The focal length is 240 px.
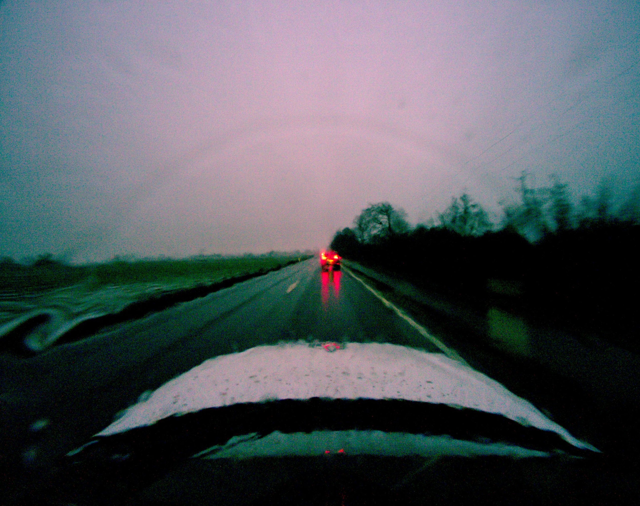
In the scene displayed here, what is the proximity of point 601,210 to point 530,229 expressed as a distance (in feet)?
18.5

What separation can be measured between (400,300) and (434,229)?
33.3ft

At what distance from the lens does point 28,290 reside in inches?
891

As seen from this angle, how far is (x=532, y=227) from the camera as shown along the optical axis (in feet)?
86.7

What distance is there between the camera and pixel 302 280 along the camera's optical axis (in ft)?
43.8

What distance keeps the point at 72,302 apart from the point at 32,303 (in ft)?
8.35

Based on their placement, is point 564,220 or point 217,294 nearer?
point 217,294

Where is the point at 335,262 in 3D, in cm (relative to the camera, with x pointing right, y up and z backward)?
(105, -100, -2224)

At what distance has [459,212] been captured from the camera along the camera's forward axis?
5101cm

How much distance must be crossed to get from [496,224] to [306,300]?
29.2m

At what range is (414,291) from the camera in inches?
413

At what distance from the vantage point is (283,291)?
9.90m

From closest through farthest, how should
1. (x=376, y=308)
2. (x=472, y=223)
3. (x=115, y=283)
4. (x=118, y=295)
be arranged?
1. (x=376, y=308)
2. (x=118, y=295)
3. (x=115, y=283)
4. (x=472, y=223)

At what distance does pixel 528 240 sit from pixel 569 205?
8272 mm

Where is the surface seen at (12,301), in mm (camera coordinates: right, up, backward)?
(-20668, -3276, -15870)

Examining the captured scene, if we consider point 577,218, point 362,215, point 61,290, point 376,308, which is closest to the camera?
point 376,308

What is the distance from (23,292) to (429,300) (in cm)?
3342

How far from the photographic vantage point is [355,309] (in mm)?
6621

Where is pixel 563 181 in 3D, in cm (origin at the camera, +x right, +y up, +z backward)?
(2869, 834, -2878)

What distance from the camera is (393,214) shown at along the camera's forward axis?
39.0 metres

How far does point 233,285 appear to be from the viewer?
13100 mm

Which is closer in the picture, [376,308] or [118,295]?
[376,308]

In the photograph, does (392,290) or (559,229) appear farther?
(559,229)
